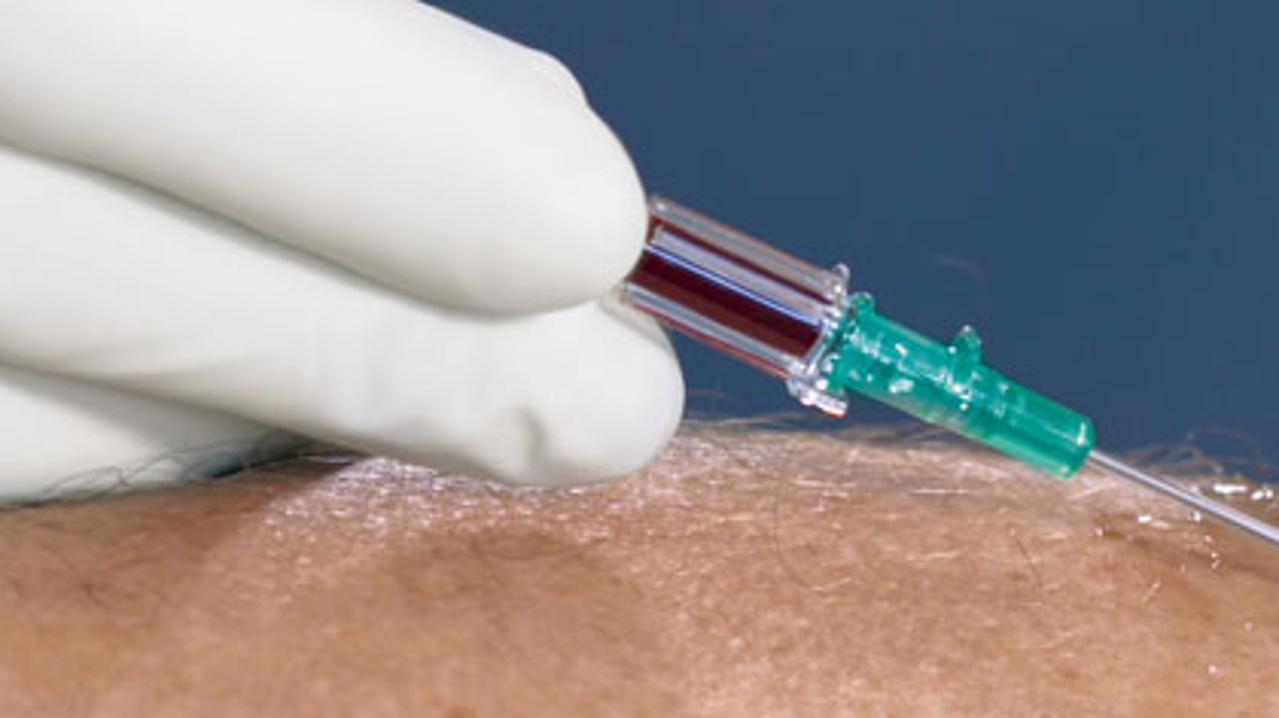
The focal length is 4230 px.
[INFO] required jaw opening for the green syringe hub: 8mm
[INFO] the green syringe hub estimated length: 24mm
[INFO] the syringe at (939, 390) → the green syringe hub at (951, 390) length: 1mm
